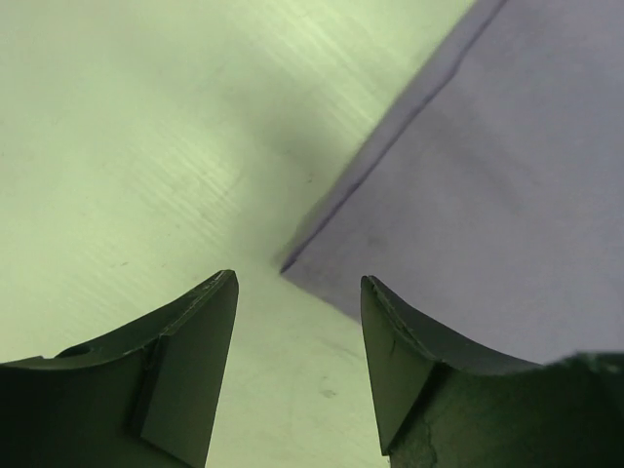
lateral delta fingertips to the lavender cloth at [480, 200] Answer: 0.092 m to the right
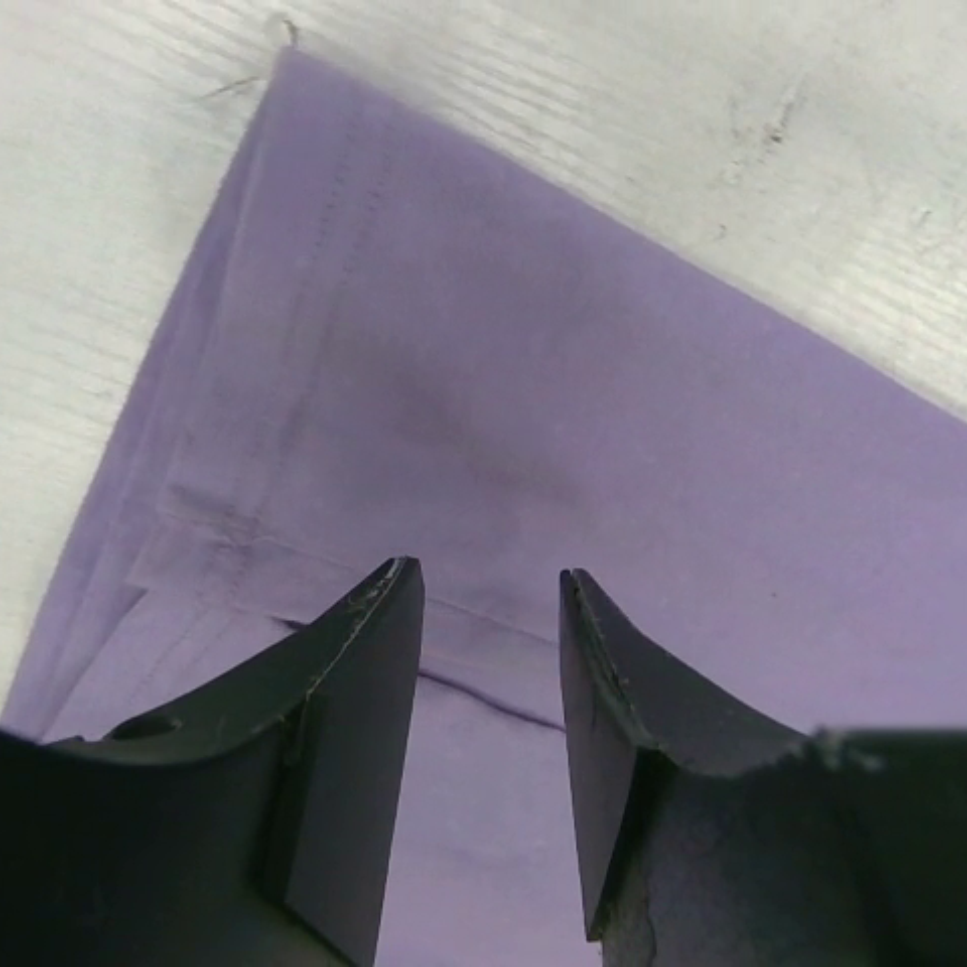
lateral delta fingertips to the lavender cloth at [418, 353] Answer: 0.016 m to the left
